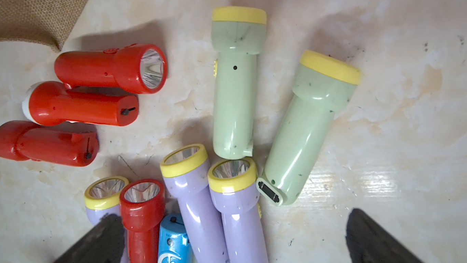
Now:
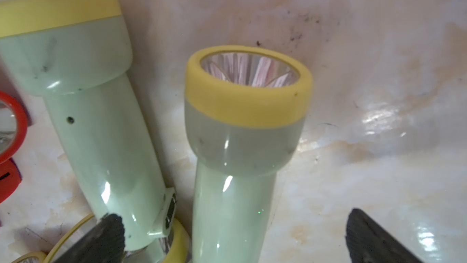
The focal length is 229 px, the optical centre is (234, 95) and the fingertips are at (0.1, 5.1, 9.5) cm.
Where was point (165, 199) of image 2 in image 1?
[252, 137]
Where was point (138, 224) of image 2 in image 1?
[240, 142]
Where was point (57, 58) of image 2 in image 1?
[247, 35]
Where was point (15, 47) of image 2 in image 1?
[234, 26]
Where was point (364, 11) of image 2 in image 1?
[387, 50]
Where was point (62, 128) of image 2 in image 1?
[226, 72]
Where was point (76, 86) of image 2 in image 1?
[247, 51]
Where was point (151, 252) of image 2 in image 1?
[238, 166]
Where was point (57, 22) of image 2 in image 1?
[252, 20]
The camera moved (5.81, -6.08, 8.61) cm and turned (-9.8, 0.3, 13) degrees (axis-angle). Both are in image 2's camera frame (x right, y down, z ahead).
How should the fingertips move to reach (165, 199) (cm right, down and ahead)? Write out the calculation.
In image 1: (252, 137)
Lens distortion: small
Corrected for the turn = (252, 137) rotated by (9.8, -0.3, -13) degrees = (255, 93)
Parallax in y = 93 - 199 = -106 px
Pixels from centre = 93 - 95 = -2 px
Depth = (focal length · move down - pixels from centre · move ahead) / parallax = (229 · (-6.08) - (-2) · 8.61) / (-106) = (-1392.32 - (-17.22)) / (-106) = -1375.1 / (-106) = 13.0 cm
Right of the camera ≈ -3.9 cm
Down from the camera ≈ 5.5 cm
From the fingertips = (right, down, depth) - fingertips = (-3.9, 5.5, 13.0) - (0.1, 5.1, 9.5) = (-4.0, 0.4, 3.5) cm
Would closing now pinch that exact spot? no
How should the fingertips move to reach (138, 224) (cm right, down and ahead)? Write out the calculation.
In image 1: (240, 142)
Lens distortion: small
Corrected for the turn = (240, 142) rotated by (9.8, -0.3, -13) degrees = (245, 100)
Parallax in y = 100 - 224 = -124 px
Pixels from centre = 100 - 95 = 5 px
Depth = (focal length · move down - pixels from centre · move ahead) / parallax = (229 · (-6.08) - 5 · 8.61) / (-124) = (-1392.32 - 43.05) / (-124) = -1435.37 / (-124) = 11.6 cm
Right of the camera ≈ -4.8 cm
Down from the camera ≈ 6.2 cm
From the fingertips = (right, down, depth) - fingertips = (-4.8, 6.2, 11.6) - (0.1, 5.1, 9.5) = (-4.9, 1.1, 2.1) cm
Would closing now pinch that exact spot? maybe
